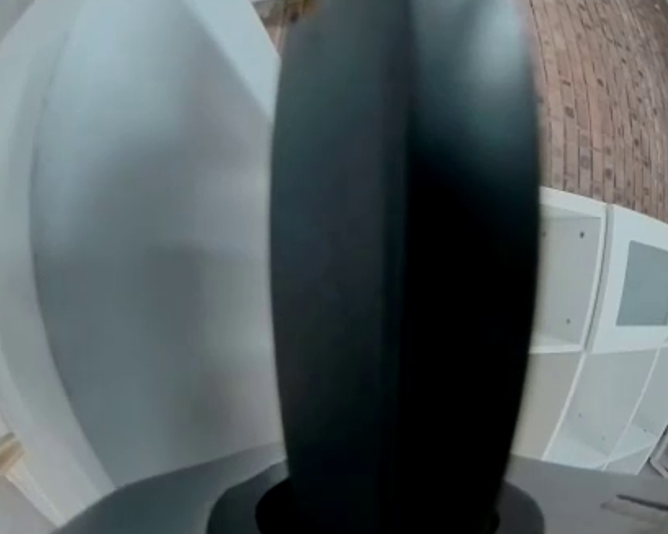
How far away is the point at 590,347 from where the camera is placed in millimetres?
309

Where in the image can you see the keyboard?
(399, 278)

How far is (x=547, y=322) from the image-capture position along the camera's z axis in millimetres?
430

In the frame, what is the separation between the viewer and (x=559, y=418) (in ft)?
1.123

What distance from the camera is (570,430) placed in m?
0.477

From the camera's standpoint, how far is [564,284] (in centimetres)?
39.4

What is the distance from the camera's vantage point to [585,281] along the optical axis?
33.4 centimetres
